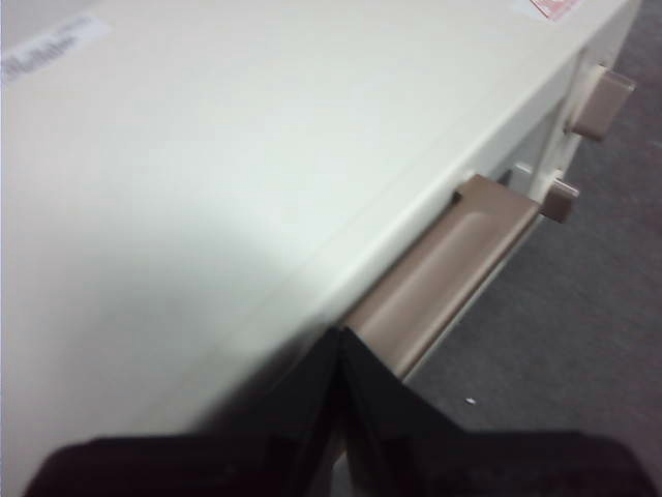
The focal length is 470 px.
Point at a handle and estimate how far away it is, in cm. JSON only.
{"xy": [410, 305], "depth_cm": 14.7}
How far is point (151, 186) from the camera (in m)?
0.169
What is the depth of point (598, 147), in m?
0.443
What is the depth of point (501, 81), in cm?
18.5
